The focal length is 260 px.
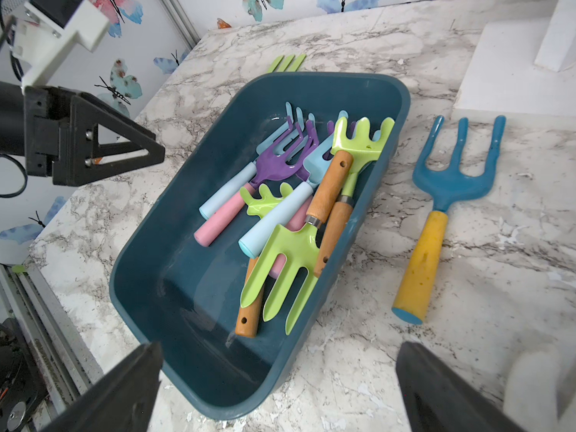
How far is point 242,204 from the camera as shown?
0.345 meters

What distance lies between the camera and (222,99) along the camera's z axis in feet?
1.721

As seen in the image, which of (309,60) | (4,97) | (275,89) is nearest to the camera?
(4,97)

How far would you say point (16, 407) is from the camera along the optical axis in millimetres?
323

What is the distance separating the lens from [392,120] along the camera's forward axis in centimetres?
30.0

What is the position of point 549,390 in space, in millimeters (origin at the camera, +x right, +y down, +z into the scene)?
(177, 110, 188)

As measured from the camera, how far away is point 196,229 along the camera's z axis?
0.367 metres

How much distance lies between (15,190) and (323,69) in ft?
2.289

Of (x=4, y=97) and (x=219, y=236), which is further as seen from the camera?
(x=219, y=236)

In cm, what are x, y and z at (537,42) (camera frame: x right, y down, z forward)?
(28.3, -18.5, 31.2)

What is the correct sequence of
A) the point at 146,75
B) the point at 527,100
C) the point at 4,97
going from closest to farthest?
the point at 4,97 → the point at 527,100 → the point at 146,75

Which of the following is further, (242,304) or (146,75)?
(146,75)

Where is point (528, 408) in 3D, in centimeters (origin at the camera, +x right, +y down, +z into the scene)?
(16.2, 12.2, 18.7)

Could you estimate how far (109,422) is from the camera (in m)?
0.067

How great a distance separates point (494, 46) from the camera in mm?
329

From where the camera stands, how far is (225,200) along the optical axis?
1.173 ft

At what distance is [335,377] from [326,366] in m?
0.011

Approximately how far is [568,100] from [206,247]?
0.420m

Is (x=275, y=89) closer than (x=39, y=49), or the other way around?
(x=39, y=49)

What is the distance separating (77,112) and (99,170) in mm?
45

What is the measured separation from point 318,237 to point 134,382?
22.9 centimetres

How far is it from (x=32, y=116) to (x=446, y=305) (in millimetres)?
366

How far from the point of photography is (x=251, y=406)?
0.594 feet
